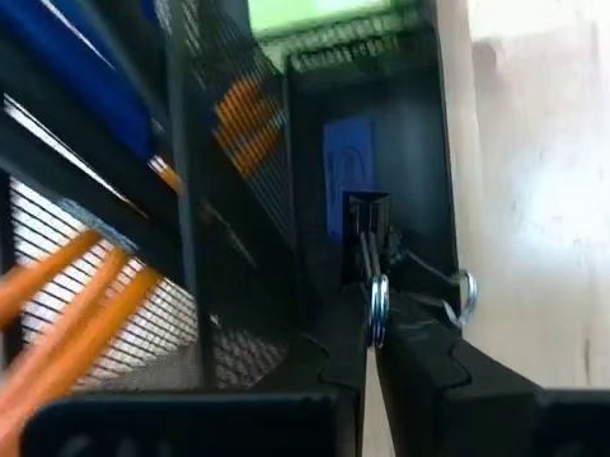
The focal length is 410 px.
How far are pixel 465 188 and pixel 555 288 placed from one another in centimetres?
5.1

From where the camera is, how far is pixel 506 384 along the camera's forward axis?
5.6 centimetres

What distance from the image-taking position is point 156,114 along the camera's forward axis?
0.098 m

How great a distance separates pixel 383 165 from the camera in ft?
0.554

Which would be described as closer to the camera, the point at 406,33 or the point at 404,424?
the point at 404,424

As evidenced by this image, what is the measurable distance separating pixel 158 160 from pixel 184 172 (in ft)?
0.092

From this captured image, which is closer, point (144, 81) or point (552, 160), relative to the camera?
point (144, 81)

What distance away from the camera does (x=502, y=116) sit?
6.27 inches

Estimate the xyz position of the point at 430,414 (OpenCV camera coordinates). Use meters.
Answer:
(0.019, 0.028, 0.060)

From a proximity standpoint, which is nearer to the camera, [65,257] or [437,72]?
[65,257]

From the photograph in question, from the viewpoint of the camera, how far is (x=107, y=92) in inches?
4.08

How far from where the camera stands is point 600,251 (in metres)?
0.145

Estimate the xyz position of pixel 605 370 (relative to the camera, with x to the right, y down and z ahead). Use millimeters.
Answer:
(111, 52, 142)

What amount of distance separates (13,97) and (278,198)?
8.1 centimetres

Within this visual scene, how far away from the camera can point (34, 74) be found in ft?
0.302

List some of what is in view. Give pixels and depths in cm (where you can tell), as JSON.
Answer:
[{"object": "tiny black clip", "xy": [365, 227]}, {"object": "small blue block", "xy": [348, 151], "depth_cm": 17.2}]

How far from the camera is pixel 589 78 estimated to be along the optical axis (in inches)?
5.85

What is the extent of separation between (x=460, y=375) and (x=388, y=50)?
5.49 inches
